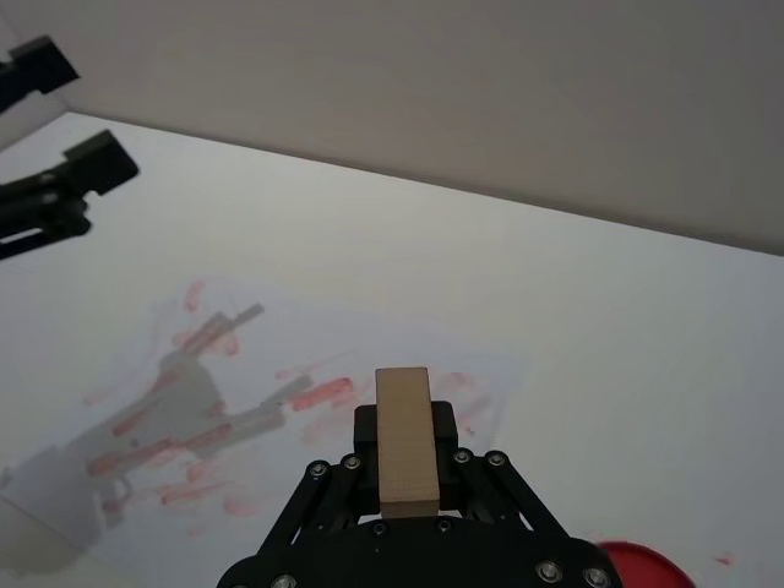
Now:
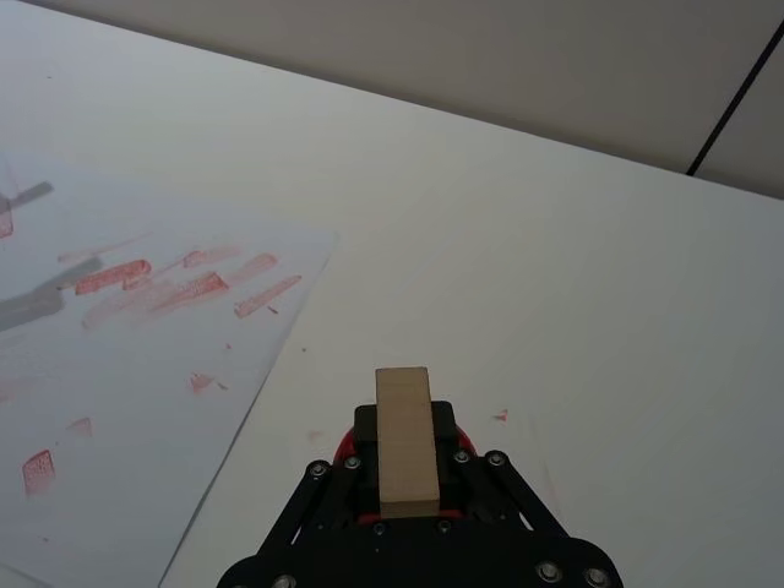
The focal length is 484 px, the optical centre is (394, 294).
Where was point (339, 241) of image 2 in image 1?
[524, 360]
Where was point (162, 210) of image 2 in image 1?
[357, 329]
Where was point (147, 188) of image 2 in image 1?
[342, 307]
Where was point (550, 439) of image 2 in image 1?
out of view
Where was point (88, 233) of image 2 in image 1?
[298, 351]
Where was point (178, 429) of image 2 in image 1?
hidden
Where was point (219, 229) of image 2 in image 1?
[410, 348]
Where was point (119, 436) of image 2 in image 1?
hidden
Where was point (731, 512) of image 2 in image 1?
out of view
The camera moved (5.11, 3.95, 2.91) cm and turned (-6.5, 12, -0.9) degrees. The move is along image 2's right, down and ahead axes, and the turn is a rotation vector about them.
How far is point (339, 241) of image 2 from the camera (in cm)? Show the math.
In image 1: (524, 360)
Lens distortion: small
Corrected for the turn = (524, 360) rotated by (6.5, -12, 0.9) degrees = (418, 304)
Disparity in x = 418 − 339 = 79 px
Pixels from centre = 418 − 394 = 24 px
Depth = (focal length × move right − pixels from centre × move ahead) ÷ disparity = (484 × 5.11 − 24 × 2.91) ÷ 79 = (2473.24 − 69.84) ÷ 79 = 2403.4 ÷ 79 = 30.4 cm
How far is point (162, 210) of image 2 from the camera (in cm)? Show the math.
In image 1: (357, 329)
Lens distortion: small
Corrected for the turn = (357, 329) rotated by (6.5, -12, 0.9) degrees = (252, 273)
Disparity in x = 252 − 162 = 90 px
Pixels from centre = 252 − 394 = -142 px
Depth = (focal length × move right − pixels from centre × move ahead) ÷ disparity = (484 × 5.11 − (-142) × 2.91) ÷ 90 = (2473.24 − (-413.22)) ÷ 90 = 2886.46 ÷ 90 = 32.1 cm
